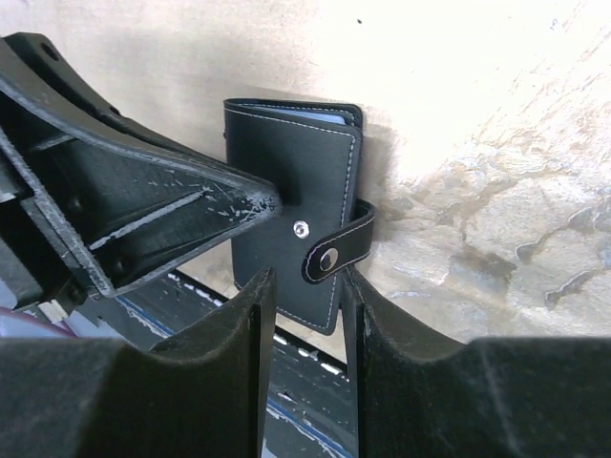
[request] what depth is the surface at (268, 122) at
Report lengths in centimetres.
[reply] 16.9 centimetres
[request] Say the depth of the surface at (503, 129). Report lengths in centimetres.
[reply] 13.3 centimetres
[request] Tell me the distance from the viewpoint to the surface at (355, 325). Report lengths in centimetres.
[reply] 9.9 centimetres
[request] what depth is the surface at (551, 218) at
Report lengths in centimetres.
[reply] 13.4 centimetres
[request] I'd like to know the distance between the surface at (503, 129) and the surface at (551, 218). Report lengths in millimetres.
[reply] 37 millimetres
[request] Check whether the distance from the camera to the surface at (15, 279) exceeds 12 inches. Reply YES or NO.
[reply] NO
